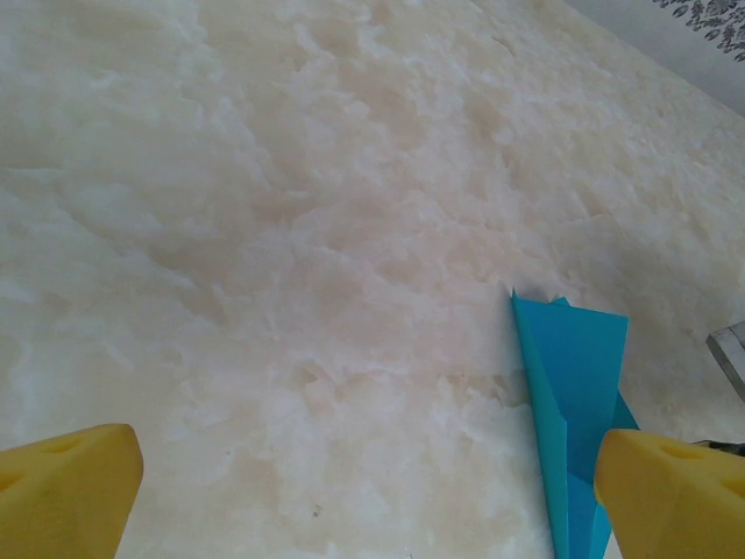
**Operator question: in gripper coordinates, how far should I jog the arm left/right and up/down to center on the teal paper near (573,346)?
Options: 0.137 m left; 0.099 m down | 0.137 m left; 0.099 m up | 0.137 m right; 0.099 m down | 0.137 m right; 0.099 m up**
0.137 m right; 0.099 m down

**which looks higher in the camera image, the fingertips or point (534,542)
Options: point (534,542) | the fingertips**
the fingertips

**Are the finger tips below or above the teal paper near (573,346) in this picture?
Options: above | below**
below

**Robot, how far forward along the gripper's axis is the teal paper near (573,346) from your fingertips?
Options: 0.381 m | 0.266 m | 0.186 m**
0.186 m

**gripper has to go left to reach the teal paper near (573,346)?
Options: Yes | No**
No

